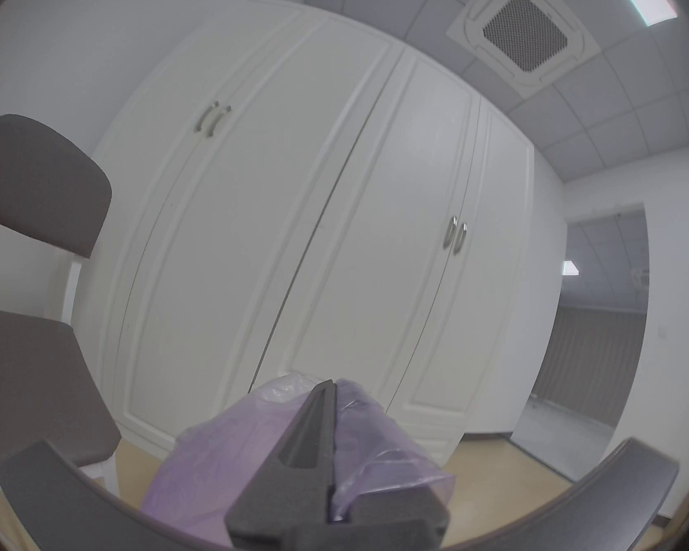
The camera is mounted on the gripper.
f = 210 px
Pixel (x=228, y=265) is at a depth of 478 millimeters.
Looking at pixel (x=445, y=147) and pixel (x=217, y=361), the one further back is pixel (x=445, y=147).
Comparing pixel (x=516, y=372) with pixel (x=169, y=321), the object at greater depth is pixel (x=516, y=372).
